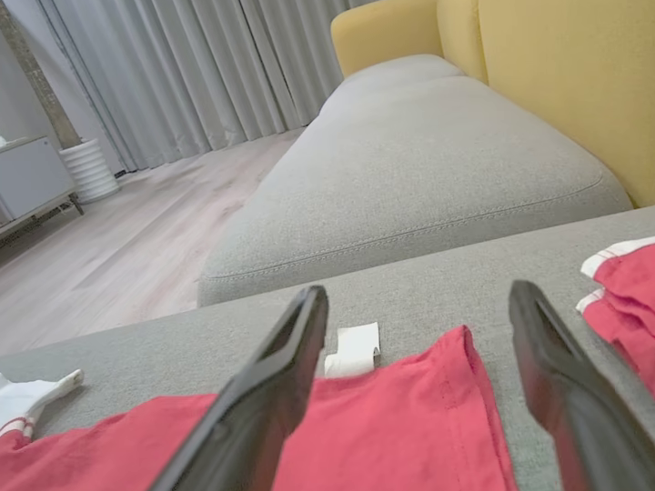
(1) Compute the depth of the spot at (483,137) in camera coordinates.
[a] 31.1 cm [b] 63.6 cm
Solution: b
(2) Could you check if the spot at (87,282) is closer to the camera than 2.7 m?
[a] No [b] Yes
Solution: b
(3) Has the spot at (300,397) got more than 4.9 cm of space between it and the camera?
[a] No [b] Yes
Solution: b
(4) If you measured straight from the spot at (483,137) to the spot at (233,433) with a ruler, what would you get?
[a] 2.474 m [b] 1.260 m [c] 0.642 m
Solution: c
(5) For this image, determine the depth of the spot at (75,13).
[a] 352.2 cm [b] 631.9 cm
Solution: a
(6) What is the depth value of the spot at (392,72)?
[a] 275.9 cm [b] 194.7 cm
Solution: b
